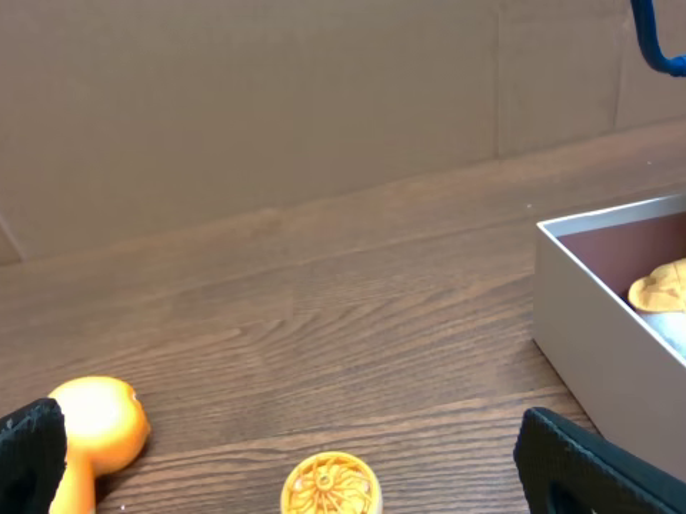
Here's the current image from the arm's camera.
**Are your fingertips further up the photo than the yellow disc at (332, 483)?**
yes

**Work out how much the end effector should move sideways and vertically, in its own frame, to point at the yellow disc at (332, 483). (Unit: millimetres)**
19 millimetres to the right / 135 millimetres down

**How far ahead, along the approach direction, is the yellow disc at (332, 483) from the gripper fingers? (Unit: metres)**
around 0.091 metres

